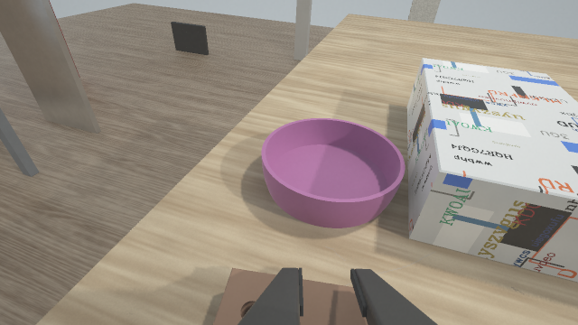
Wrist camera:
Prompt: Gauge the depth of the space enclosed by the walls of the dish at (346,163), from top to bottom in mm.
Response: Around 22mm.

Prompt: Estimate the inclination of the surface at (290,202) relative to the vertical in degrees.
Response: Around 7 degrees.

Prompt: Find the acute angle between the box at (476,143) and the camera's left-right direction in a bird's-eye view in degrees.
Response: Around 72 degrees.

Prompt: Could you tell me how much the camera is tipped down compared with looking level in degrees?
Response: Around 37 degrees.

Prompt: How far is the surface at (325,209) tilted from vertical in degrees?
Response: Around 4 degrees.

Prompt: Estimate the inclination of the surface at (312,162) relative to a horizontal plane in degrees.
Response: Around 0 degrees.

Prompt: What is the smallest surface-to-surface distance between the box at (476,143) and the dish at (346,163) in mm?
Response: Around 9mm.

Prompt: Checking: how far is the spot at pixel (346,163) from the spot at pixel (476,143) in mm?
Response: Around 85mm.

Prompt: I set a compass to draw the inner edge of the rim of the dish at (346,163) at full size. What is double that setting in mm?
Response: Around 88mm.

